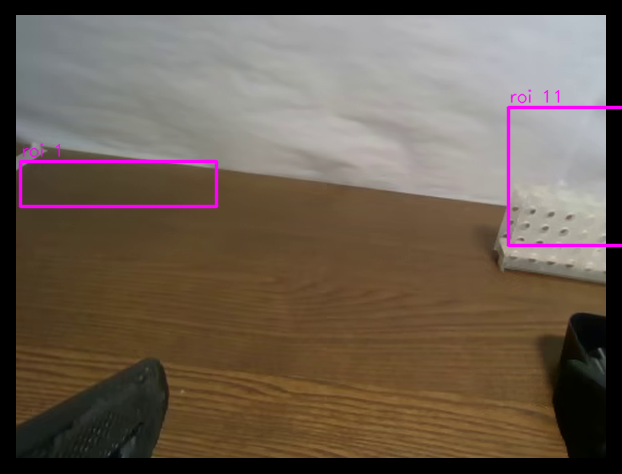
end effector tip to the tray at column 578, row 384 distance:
49 mm
